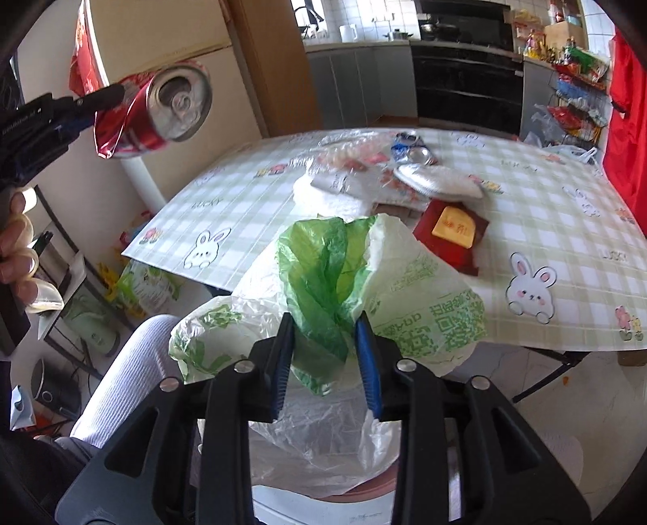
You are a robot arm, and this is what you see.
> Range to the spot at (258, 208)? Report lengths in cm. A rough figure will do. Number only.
44
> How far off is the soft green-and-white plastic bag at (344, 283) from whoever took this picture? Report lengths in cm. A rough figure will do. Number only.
13
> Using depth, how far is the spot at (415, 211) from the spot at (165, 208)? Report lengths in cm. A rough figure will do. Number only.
61
